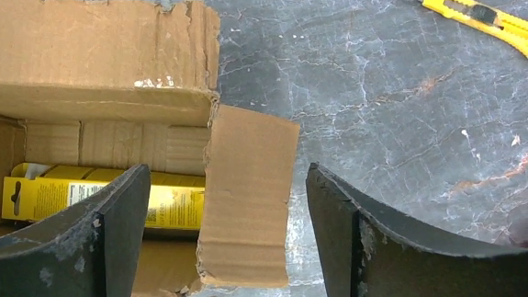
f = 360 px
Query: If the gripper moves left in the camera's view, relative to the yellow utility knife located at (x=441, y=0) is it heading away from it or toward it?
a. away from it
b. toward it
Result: a
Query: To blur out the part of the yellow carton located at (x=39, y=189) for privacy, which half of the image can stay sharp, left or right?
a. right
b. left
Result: a
